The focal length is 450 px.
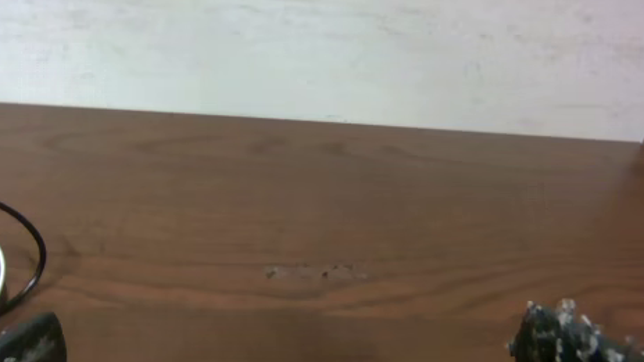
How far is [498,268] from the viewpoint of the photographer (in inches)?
15.73

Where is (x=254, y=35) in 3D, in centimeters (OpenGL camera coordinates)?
(-8.5, 18.2, -56.2)

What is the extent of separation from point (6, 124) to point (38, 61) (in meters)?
0.09

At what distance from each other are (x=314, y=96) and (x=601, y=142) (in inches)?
16.65

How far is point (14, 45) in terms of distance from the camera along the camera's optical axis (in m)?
0.53

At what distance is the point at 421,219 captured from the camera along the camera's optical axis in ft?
1.48

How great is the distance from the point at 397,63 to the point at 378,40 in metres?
0.04

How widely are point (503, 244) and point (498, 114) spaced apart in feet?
0.92

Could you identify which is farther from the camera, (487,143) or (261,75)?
(487,143)

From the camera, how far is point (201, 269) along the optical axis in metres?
0.35

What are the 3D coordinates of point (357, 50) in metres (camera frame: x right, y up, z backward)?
(0.044, 0.167, -0.587)

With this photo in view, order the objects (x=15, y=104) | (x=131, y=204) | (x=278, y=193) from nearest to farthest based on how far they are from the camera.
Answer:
1. (x=131, y=204)
2. (x=278, y=193)
3. (x=15, y=104)

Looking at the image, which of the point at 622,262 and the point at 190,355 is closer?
the point at 190,355

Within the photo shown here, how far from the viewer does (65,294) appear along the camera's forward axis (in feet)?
1.00

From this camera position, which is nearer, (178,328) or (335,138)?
(178,328)

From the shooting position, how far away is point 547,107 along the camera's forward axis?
0.66 metres

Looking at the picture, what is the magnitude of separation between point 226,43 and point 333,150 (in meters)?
0.19

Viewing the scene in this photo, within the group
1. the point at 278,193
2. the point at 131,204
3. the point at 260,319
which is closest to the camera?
the point at 260,319

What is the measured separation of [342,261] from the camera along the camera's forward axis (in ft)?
1.25

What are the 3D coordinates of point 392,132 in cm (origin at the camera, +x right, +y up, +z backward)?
(9.4, 6.6, -62.7)

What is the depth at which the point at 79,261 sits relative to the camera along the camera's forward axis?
33.5 cm

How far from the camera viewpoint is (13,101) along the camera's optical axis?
565 millimetres

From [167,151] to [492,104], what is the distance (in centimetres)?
43.9
